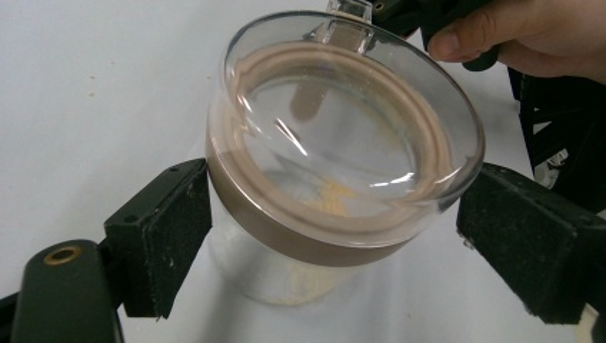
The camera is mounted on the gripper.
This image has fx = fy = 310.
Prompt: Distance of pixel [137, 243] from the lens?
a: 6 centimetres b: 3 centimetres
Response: a

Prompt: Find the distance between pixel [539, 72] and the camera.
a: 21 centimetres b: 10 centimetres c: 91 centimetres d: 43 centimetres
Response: a

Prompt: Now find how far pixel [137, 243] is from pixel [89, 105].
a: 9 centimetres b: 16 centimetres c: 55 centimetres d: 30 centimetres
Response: b

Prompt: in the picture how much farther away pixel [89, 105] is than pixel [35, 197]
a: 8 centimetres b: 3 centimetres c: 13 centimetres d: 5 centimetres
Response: b

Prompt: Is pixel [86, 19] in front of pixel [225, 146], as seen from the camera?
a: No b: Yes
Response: a

